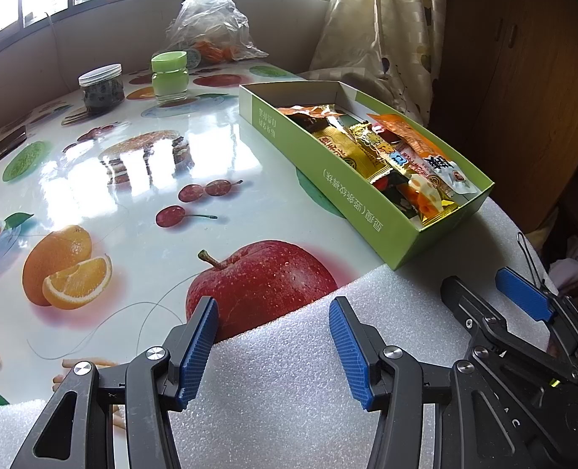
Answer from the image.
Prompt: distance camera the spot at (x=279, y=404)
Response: 9.3 cm

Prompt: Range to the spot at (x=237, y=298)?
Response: 13.0 cm

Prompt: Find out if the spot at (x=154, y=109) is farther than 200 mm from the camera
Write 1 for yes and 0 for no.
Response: 1

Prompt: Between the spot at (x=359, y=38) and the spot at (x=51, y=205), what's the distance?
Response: 82.4 cm

